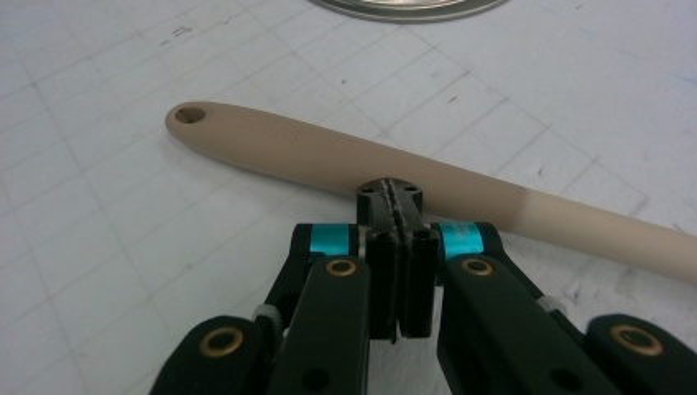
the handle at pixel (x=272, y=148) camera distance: 0.11 metres.
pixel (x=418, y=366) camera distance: 0.10 metres.
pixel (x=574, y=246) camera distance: 0.11 metres.
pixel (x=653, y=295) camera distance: 0.10 metres.
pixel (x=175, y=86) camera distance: 0.15 metres.
